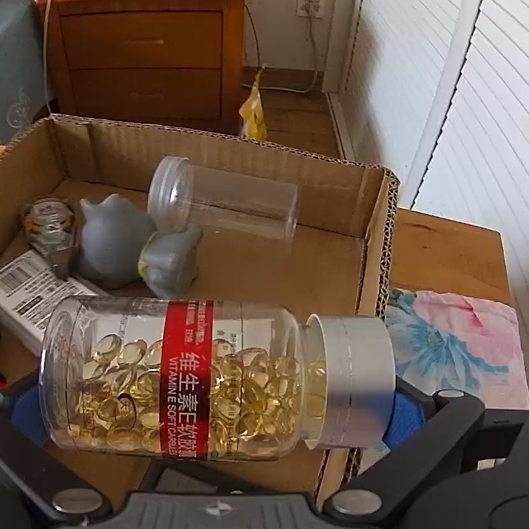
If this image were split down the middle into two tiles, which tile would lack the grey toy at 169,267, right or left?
right
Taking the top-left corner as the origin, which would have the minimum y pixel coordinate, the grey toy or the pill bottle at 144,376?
the grey toy
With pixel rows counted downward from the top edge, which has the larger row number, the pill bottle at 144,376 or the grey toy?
the pill bottle
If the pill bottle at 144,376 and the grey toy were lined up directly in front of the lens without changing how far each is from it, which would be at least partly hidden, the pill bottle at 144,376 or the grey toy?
the grey toy
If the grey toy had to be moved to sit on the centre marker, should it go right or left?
right
